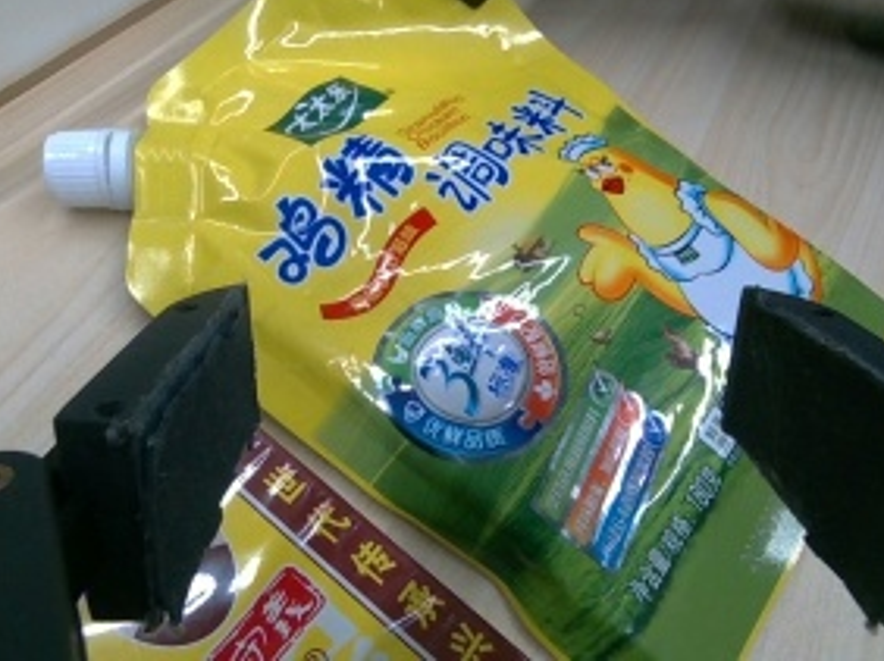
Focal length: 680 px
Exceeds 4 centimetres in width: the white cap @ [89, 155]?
no

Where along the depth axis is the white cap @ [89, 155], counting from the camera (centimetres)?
16.9 centimetres

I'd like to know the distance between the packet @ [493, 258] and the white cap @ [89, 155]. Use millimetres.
104 millimetres

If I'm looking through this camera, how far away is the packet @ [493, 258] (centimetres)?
16.9 centimetres

